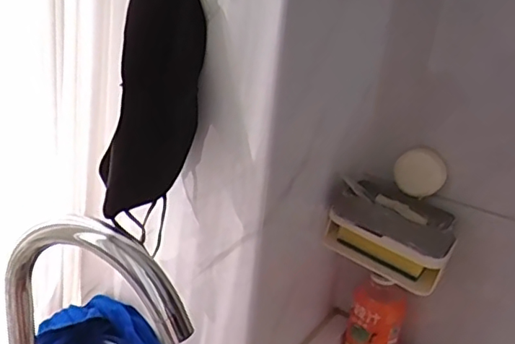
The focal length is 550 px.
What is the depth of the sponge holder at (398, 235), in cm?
63.6
